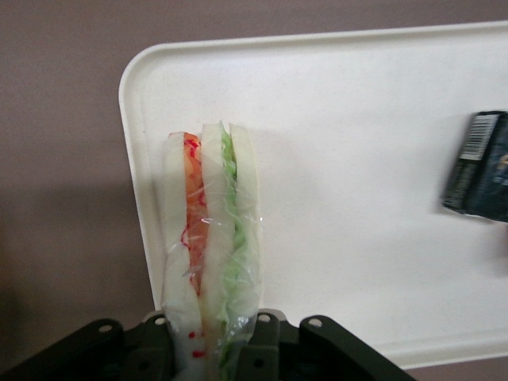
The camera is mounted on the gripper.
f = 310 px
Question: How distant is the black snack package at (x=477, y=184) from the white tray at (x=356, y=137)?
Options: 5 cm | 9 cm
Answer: 9 cm

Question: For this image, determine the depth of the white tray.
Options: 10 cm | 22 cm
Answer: 22 cm

